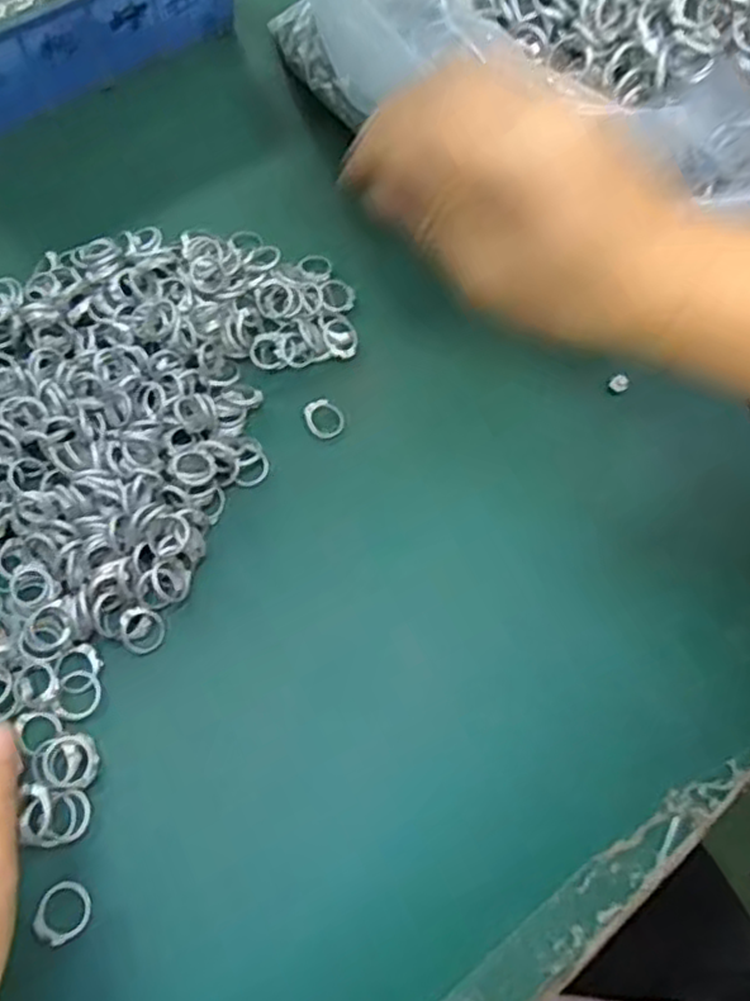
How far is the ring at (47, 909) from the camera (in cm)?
30.1
